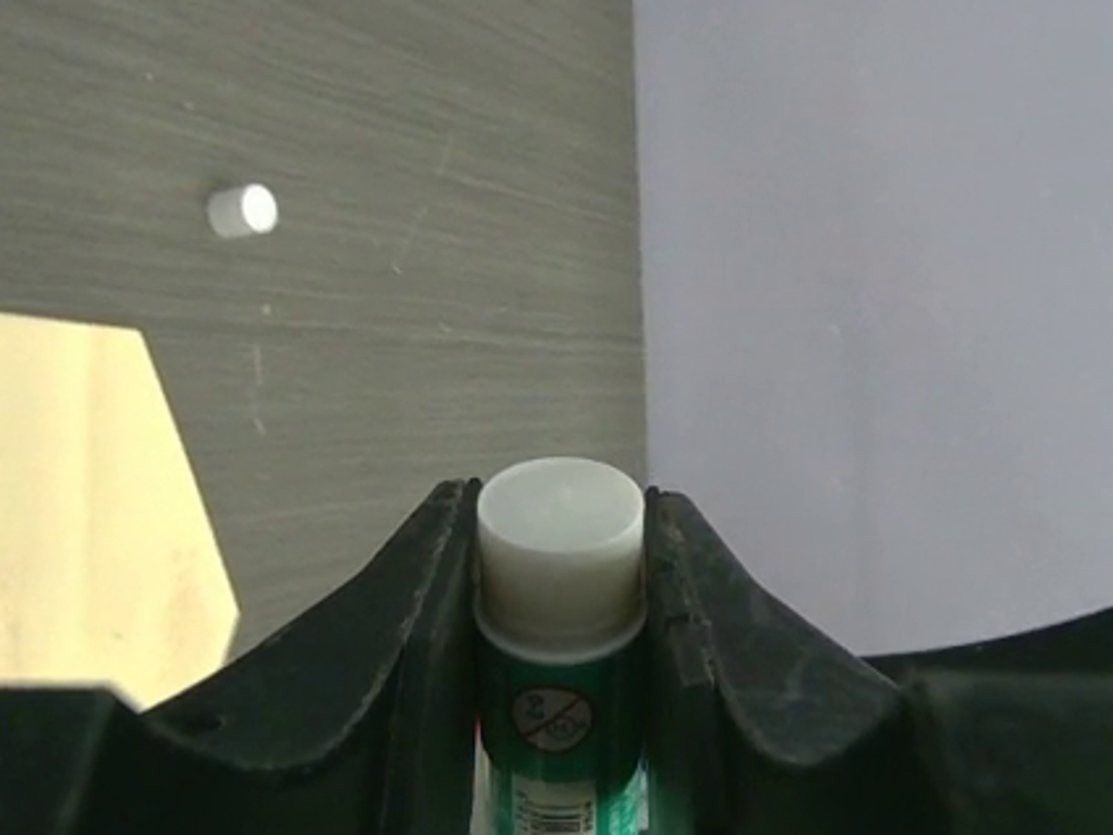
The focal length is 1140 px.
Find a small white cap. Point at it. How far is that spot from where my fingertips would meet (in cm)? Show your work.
Where the fingertips would meet: pixel (555, 513), depth ≈ 14.9 cm
Small white cap: pixel (563, 502), depth ≈ 11.8 cm
Forward = object depth − fingertip depth = 11.8 − 14.9 = -3.1 cm
Right of the fingertips ≈ 0.1 cm
Down from the fingertips ≈ -0.5 cm
Straight-line distance = √(forward² + right² + down²) = √((-3.1)² + 0.1² + (-0.5)²) = 3.1 cm
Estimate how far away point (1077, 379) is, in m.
0.71
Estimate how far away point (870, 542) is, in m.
0.77
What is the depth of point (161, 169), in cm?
45.2
